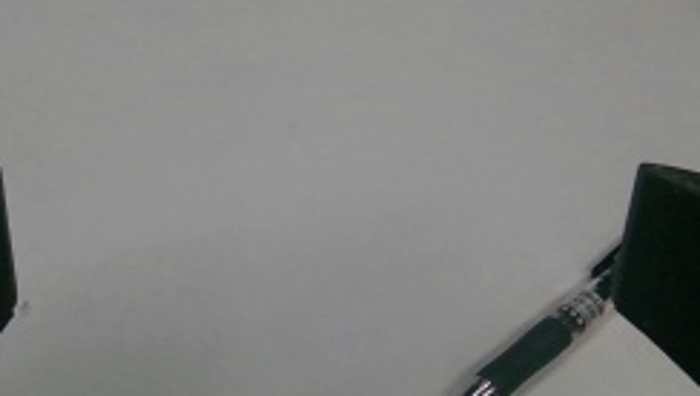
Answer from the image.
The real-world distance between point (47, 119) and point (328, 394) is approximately 0.141 m.
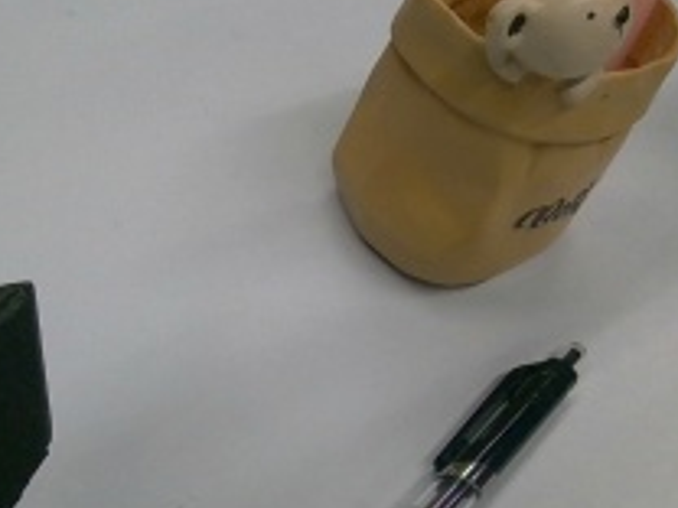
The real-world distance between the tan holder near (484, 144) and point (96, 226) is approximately 0.114 m.
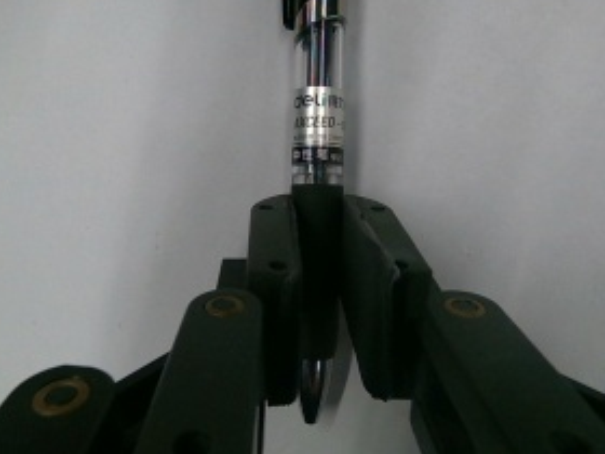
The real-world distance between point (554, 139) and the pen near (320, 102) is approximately 0.049 m.
